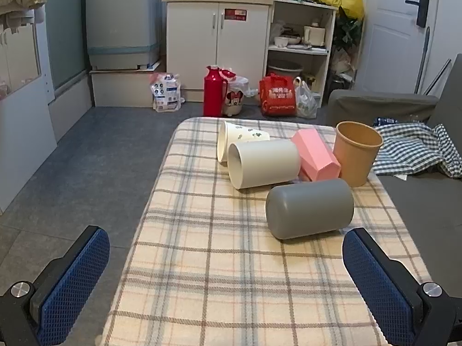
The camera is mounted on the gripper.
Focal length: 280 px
Q: Is the pink box located at (319, 164) farther from the left or right edge of the photo?
A: left
Q: After a vertical flip of this frame, where would the pink box located at (319, 164) appear: right or left?
A: right
